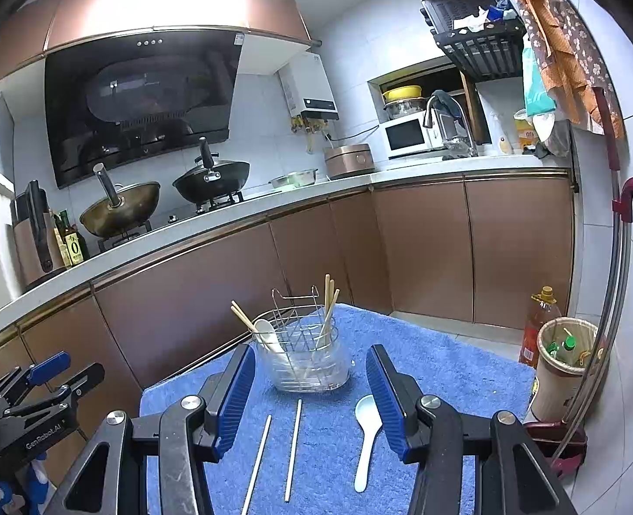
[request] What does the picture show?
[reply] A kitchen with a long curved-looking counter, pans on a stove, and robot grippers in front of a cloth holding utensils and a wire-framed holder.
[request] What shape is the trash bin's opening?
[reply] The trash bin's opening is round.
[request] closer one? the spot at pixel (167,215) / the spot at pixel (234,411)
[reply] The spot at pixel (234,411).
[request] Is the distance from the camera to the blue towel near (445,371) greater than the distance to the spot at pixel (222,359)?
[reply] No.
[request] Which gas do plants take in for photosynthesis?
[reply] Carbon dioxide
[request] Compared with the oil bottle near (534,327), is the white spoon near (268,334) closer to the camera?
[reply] Yes.
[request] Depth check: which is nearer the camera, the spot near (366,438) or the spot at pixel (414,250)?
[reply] The spot near (366,438).
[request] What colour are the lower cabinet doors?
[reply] Brown
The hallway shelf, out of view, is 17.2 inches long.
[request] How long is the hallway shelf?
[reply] 17.2 inches
